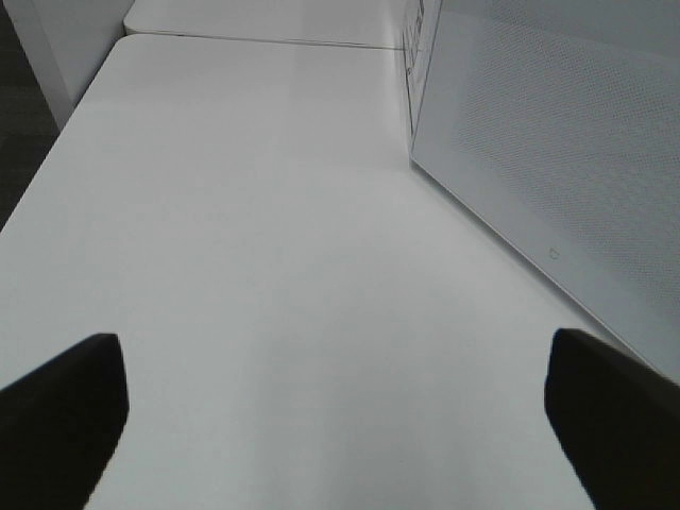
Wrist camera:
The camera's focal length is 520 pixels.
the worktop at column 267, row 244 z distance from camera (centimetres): 45
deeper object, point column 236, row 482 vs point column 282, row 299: point column 282, row 299
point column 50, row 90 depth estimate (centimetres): 57
